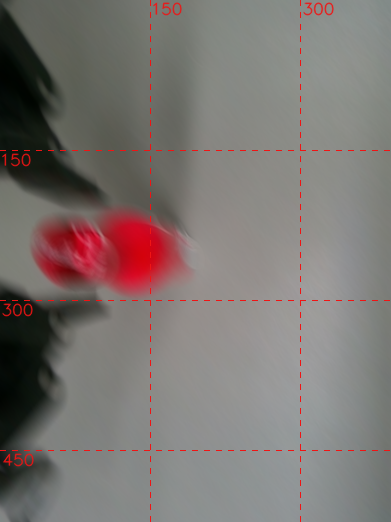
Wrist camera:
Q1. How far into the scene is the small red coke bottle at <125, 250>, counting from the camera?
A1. Approx. 0.166 m.

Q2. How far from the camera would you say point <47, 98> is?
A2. Approx. 0.103 m.

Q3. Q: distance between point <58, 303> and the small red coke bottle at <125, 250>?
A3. Approx. 0.055 m.

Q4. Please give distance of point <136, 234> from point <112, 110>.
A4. Approx. 0.194 m.

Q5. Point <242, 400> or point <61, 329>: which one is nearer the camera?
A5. Point <61, 329>.

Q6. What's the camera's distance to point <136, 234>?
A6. Approx. 0.177 m.

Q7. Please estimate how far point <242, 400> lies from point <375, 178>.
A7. Approx. 0.233 m.

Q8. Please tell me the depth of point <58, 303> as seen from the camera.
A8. Approx. 0.118 m.

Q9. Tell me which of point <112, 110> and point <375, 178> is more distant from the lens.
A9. Point <112, 110>.

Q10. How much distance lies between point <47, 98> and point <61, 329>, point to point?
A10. Approx. 0.077 m.

